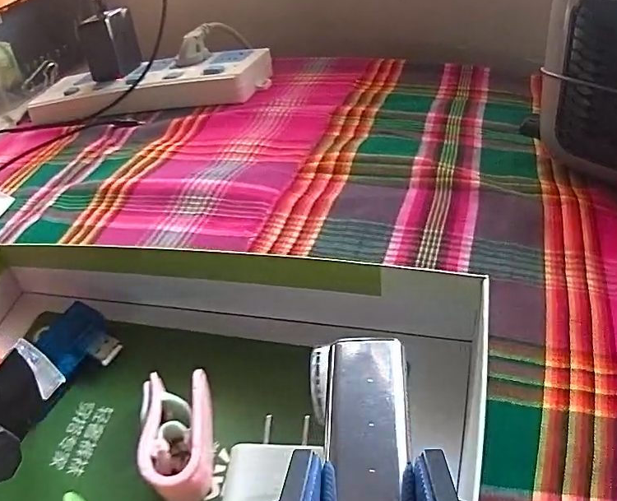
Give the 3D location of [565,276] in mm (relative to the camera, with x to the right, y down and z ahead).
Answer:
(118, 9, 214)

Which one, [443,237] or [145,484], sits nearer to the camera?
[145,484]

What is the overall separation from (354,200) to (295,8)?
0.341 m

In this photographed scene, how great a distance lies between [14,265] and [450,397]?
225mm

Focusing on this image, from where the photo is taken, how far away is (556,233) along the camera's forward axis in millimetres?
239

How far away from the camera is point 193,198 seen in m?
0.292

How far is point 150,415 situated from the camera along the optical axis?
16.0 centimetres

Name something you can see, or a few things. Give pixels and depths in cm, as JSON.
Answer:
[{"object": "silver bar", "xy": [367, 411], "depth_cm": 11.9}, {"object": "white plug", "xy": [258, 476], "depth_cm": 13.6}, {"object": "shallow green-edged box", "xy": [243, 280], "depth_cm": 19.9}]

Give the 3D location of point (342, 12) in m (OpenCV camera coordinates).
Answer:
(0.030, -0.252, 0.493)

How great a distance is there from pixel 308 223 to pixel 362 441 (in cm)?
16.3

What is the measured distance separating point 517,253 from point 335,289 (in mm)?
99

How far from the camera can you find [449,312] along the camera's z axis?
17.9 cm

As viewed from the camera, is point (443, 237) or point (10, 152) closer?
point (443, 237)

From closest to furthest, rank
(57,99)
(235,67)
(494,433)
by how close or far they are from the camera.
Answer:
(494,433) → (235,67) → (57,99)

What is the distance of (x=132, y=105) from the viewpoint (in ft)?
1.421

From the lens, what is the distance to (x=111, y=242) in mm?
278

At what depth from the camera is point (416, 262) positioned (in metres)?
0.231

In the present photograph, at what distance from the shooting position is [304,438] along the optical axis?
16.5 cm
